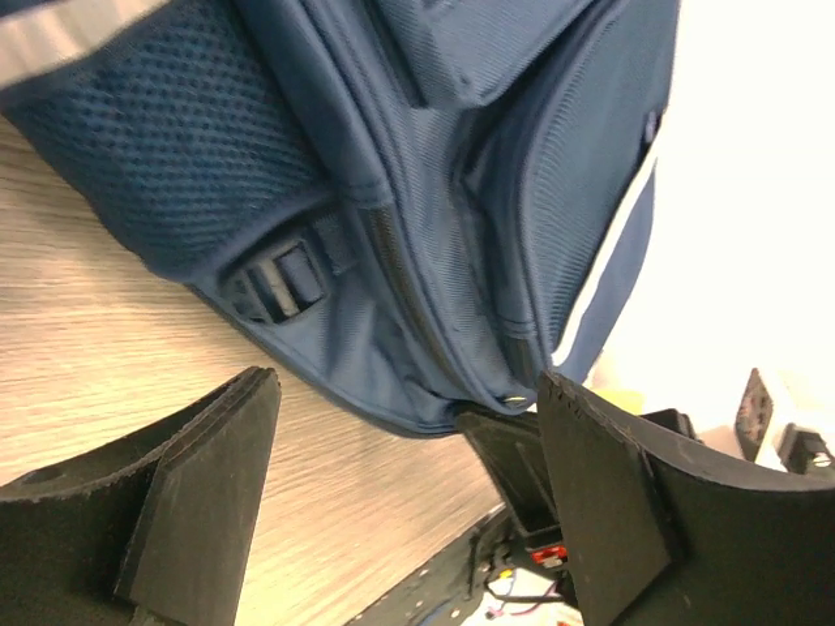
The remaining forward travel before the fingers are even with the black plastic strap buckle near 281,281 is 39 mm.
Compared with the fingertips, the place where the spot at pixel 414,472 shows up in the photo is lower.
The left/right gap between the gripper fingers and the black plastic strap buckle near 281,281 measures 43 mm left.
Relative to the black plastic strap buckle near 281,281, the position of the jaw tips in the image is lower.
